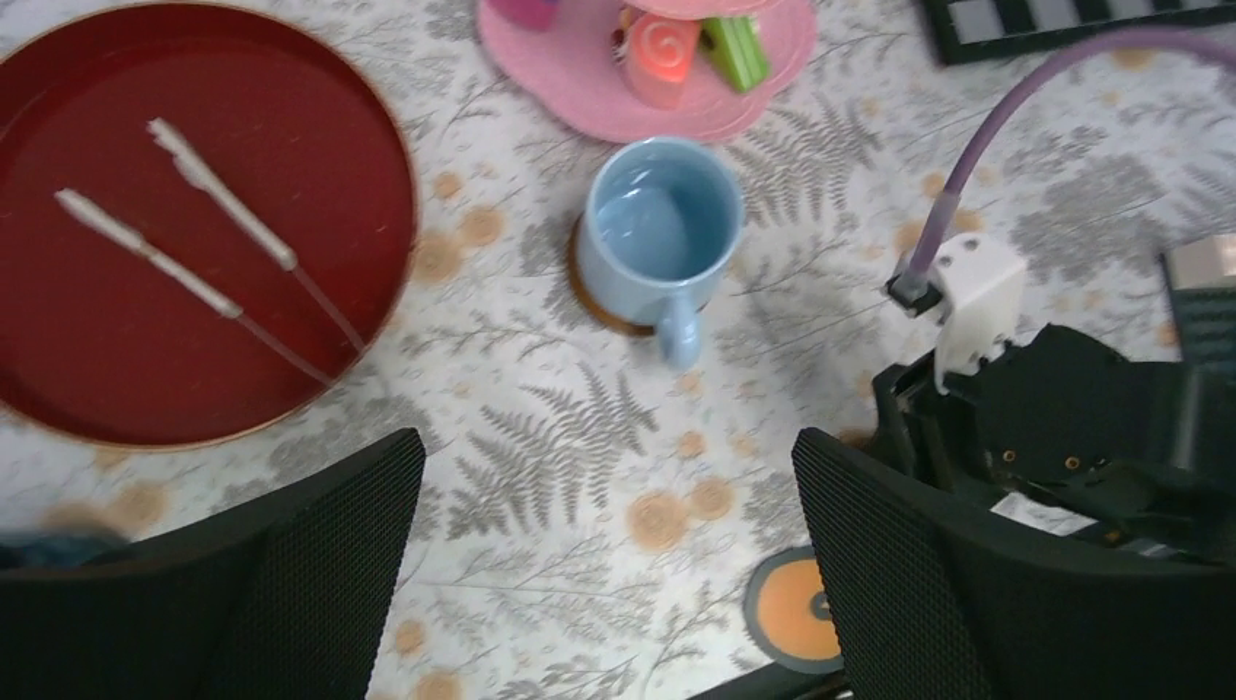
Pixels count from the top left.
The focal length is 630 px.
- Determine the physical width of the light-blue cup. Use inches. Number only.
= 3.4
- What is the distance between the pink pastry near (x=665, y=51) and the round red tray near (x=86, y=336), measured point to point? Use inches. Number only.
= 16.9
